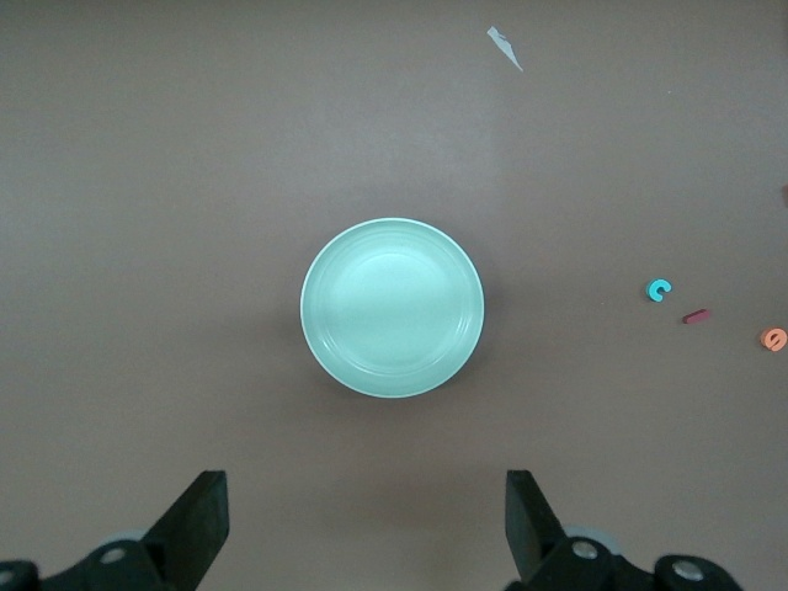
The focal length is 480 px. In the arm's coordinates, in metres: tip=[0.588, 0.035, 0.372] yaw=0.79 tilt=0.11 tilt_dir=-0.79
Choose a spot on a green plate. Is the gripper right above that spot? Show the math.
Green plate: pixel (392, 298)
Spot straight below the gripper: (388, 290)
Offset right in the picture ~ 0.003 m
Offset up in the picture ~ -0.009 m
Picture right, in the arm's axes = (cos(yaw), sin(yaw)) = (cos(0.79), sin(0.79)) = (0.704, 0.710)
Picture up, in the arm's axes = (-sin(yaw), cos(yaw)) = (-0.710, 0.704)
Move = offset right * picture right + offset up * picture up = 0.003 * (0.704, 0.710) + (-0.009) * (-0.710, 0.704) = (0.009, -0.004) m
Goal = tip + move = (0.588, 0.035) + (0.009, -0.004) = (0.597, 0.031) m
Distance to move = sqrt(0.009**2 + (-0.004)**2) = 0.010 m
Lined up (within 0.02 m)? 0.010 < 0.02, so yes
